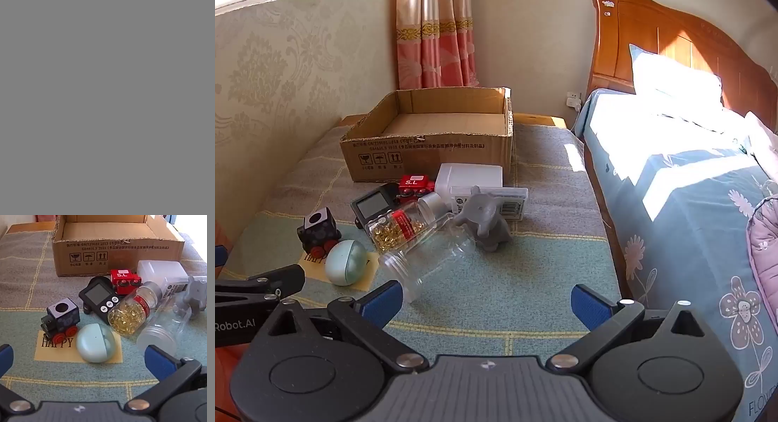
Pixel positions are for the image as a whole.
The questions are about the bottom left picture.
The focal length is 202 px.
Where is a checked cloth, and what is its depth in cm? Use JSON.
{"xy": [17, 290], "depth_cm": 36.8}
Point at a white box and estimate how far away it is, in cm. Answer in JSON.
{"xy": [161, 272], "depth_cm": 32.8}
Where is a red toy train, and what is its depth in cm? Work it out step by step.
Position in the image: (125, 280)
Opposite edges: (111, 282), (141, 282)
Size in the image = 141 - 111 = 30 px
Physical size ≈ 5.2 cm
Depth = focal length * physical size / size in the image = 202 * 5.2 / 30 = 35.0 cm
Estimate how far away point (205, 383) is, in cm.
7.5
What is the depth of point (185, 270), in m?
0.403
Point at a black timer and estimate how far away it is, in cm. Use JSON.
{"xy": [100, 296], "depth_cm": 32.4}
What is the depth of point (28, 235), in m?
0.523
